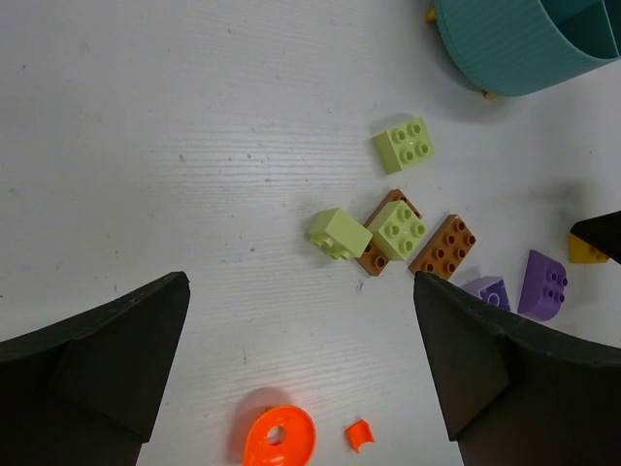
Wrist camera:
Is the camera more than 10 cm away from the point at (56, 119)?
Yes.

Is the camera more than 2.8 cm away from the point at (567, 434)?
Yes.

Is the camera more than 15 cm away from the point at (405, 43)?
Yes.

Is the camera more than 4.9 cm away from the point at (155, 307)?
Yes.

